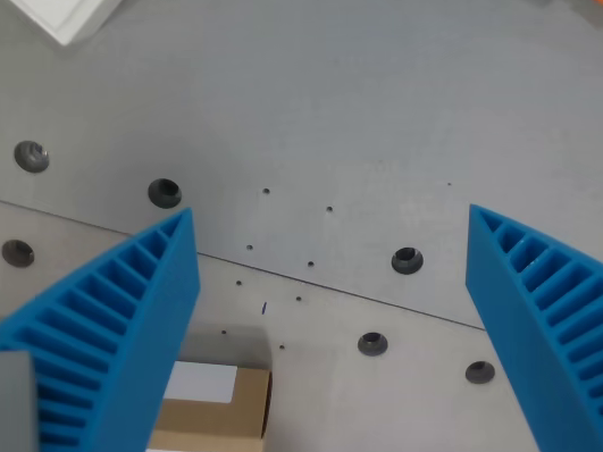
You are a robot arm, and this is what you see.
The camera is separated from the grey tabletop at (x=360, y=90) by 0.35 metres.
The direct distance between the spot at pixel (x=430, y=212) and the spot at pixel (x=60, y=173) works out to 0.20 metres.
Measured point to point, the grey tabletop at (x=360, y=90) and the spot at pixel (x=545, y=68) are 0.09 metres apart.
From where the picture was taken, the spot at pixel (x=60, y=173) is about 0.37 metres away.
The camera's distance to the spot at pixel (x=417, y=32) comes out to 0.33 metres.
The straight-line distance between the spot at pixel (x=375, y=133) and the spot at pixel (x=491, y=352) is 0.16 metres.
